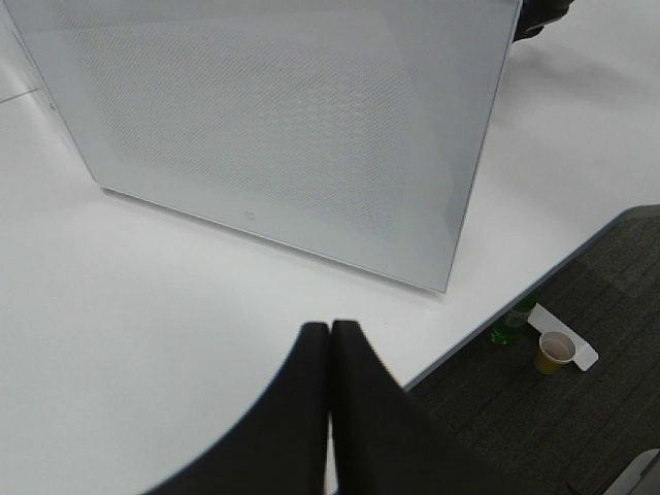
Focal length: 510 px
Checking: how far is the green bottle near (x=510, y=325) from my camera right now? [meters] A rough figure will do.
1.18 m
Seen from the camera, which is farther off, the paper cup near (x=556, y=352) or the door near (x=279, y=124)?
the paper cup
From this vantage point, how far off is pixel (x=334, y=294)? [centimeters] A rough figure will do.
43 cm
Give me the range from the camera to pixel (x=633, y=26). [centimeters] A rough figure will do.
71 cm
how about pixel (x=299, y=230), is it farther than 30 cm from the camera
yes
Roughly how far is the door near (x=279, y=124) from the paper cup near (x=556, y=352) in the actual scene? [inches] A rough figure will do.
41 in
